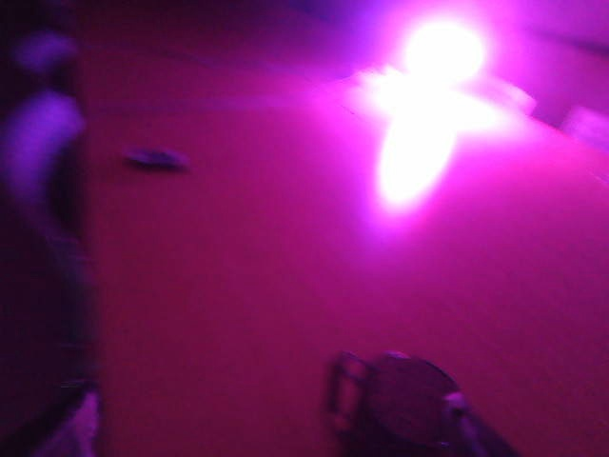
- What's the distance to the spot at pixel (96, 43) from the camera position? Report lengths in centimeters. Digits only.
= 139.9
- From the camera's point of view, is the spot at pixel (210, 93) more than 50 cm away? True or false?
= True
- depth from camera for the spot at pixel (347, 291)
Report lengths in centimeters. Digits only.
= 54.8
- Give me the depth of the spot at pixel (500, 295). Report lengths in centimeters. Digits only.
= 58.9
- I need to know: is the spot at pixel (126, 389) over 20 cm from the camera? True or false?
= True
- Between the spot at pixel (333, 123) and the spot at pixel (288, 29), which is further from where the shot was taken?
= spot at pixel (288, 29)
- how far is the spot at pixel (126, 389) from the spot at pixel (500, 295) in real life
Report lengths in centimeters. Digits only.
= 47.0
